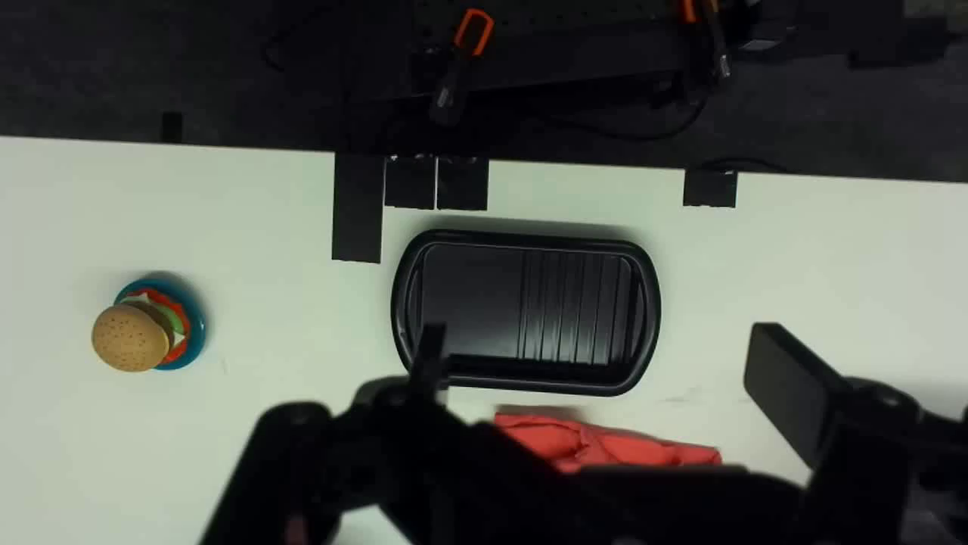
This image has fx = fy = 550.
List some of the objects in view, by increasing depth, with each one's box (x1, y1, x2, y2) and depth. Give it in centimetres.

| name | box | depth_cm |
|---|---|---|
| toy hamburger | [92, 278, 205, 372] | 52.5 |
| black rectangular tray | [391, 230, 660, 396] | 55.8 |
| blue round dish | [114, 279, 206, 371] | 57.4 |
| red cloth | [495, 413, 721, 472] | 57.5 |

